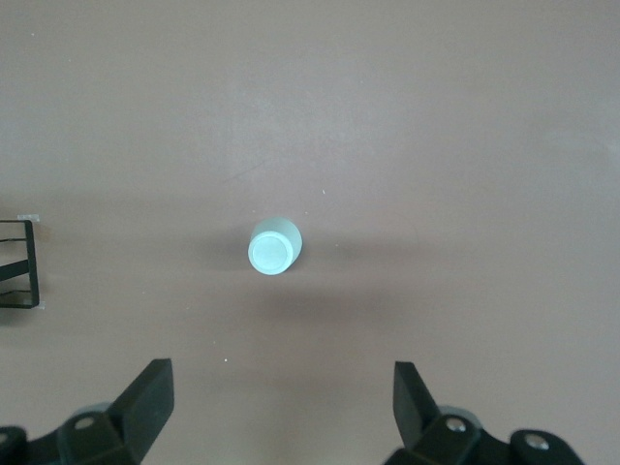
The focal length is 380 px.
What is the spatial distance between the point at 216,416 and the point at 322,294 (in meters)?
0.262

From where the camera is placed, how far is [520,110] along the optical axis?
0.525 meters

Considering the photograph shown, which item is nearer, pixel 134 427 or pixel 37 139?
pixel 134 427

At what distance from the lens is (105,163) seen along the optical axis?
0.533 meters

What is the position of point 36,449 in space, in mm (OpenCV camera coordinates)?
(-76, 59, 102)

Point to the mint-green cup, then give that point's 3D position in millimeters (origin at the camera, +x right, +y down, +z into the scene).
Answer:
[274,246], at (-47, 16, 469)

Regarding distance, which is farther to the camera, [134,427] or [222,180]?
[222,180]

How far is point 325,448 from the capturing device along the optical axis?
604 millimetres

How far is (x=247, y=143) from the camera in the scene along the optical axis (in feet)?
1.740

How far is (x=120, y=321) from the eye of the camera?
0.570 m

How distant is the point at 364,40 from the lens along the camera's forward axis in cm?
51.0

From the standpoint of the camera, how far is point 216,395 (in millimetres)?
589

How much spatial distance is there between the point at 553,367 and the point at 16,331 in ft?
2.745

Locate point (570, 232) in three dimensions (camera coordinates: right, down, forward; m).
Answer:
(0.383, -0.003, 0.552)

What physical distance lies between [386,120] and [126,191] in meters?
0.386

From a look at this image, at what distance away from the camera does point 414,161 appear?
1.757 feet

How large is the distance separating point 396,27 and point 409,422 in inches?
20.55

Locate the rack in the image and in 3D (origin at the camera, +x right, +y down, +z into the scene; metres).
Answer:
[21, 264], at (-0.410, 0.044, 0.523)

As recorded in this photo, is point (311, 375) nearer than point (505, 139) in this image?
No
